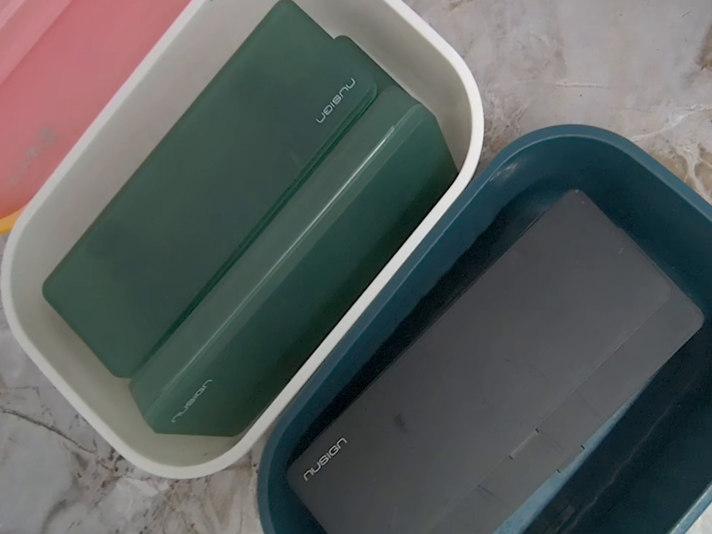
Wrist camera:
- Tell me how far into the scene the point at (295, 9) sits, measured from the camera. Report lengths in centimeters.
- 27.7 centimeters.
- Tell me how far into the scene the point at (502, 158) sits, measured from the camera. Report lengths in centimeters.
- 22.8 centimeters.
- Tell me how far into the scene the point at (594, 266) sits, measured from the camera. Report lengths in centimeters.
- 21.8 centimeters.
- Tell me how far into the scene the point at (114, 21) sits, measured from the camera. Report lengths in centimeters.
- 32.0 centimeters.
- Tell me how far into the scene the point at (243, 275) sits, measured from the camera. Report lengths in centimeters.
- 24.8 centimeters.
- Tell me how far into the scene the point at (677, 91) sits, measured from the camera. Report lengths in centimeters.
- 27.3 centimeters.
